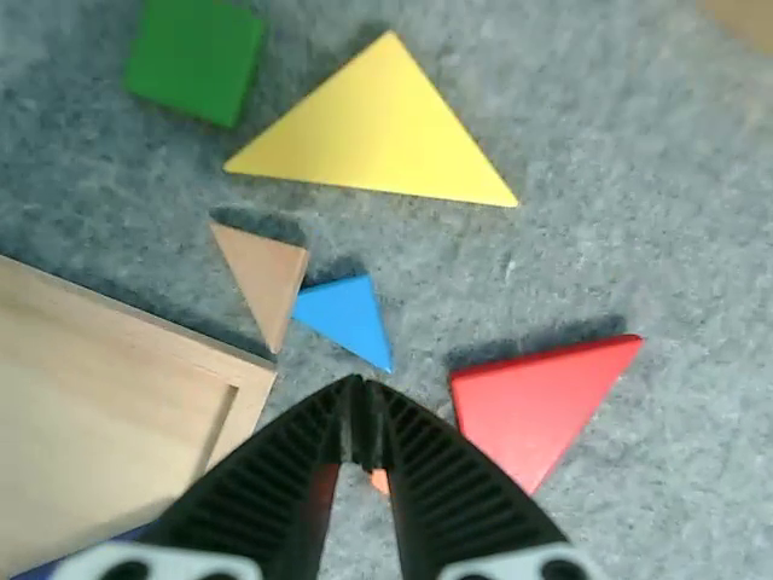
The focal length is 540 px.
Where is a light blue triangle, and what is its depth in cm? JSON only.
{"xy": [339, 308], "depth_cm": 18.3}
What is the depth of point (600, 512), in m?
0.208
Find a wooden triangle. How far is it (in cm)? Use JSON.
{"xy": [267, 266], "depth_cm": 17.4}
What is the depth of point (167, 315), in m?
0.188
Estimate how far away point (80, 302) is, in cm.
17.6
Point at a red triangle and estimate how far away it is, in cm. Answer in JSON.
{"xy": [522, 407], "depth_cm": 19.1}
